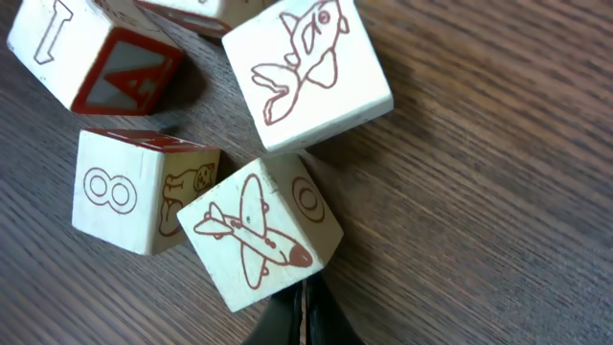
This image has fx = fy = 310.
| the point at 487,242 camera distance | 8.8 cm. |
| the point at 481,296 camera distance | 9.0 cm. |
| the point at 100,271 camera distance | 13.1 cm. |
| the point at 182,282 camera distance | 11.9 cm. |
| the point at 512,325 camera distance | 8.8 cm. |
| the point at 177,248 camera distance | 11.8 cm. |
